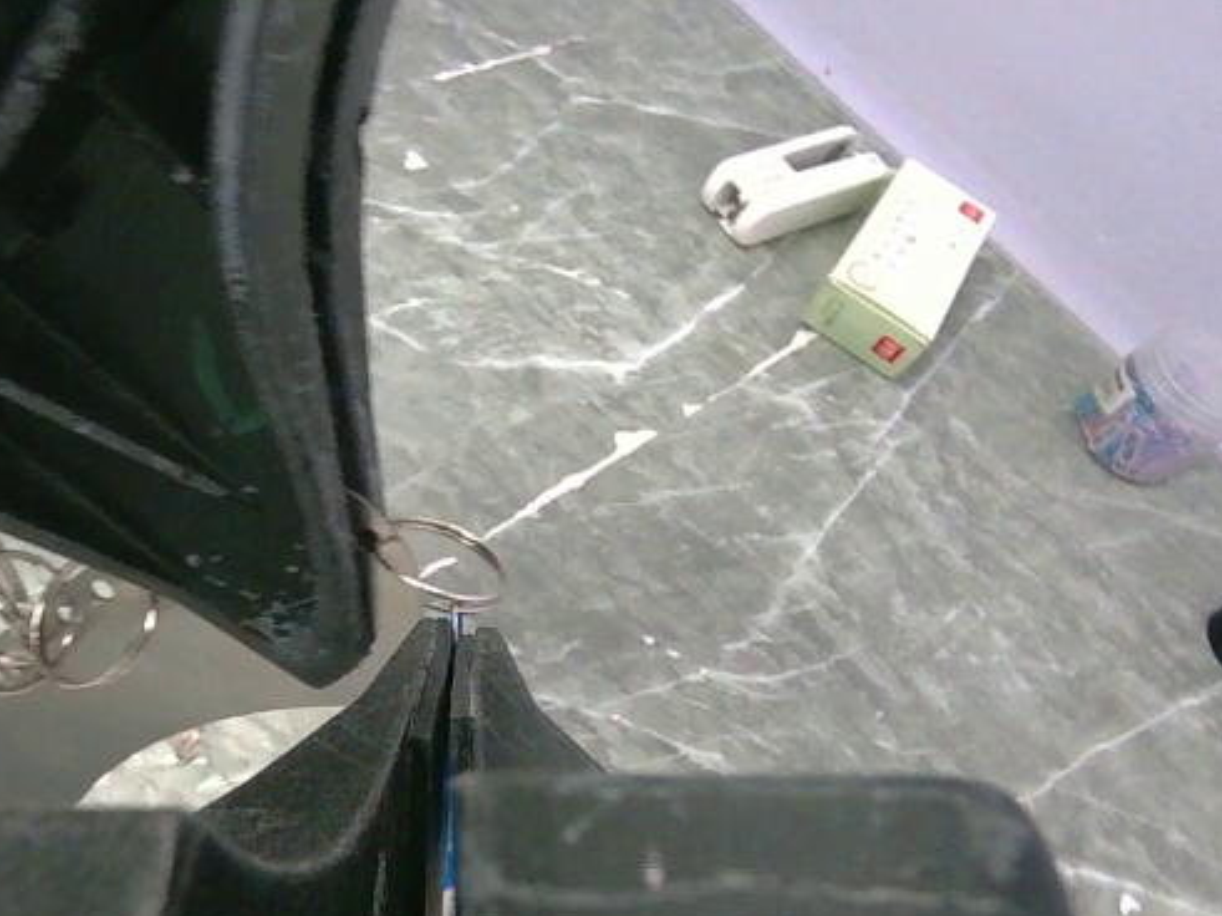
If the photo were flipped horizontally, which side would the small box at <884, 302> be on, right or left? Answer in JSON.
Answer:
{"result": "left"}
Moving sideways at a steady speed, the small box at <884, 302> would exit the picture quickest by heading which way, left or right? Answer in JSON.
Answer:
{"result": "right"}
